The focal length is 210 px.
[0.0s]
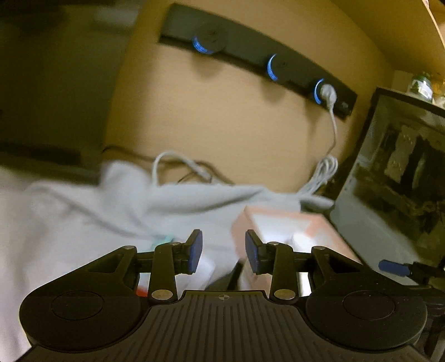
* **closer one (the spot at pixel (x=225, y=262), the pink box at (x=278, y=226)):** the spot at pixel (x=225, y=262)
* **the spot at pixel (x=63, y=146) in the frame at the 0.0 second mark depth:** 20.8 cm
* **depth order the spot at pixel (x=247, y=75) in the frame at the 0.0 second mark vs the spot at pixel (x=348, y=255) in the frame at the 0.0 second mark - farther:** the spot at pixel (x=247, y=75) in the frame at the 0.0 second mark
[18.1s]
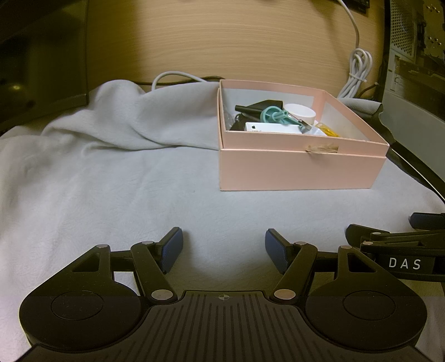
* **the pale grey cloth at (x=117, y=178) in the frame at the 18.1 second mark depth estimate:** 22.4 cm
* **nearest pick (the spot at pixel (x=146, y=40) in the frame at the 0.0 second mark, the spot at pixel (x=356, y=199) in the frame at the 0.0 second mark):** the spot at pixel (x=146, y=40) in the frame at the 0.0 second mark
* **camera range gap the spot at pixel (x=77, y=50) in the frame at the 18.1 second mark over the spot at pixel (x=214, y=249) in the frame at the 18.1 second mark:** 3.1 cm
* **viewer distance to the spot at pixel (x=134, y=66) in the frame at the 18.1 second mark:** 33.8 cm
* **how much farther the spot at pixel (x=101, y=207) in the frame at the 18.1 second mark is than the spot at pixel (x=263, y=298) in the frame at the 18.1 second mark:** 12.6 cm
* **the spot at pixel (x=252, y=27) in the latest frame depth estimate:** 31.7 cm
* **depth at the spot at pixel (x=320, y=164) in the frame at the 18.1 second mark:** 20.3 cm
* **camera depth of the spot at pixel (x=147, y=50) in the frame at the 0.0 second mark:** 30.4 cm
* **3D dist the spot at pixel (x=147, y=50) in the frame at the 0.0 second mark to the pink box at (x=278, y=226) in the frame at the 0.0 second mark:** 41.7 cm
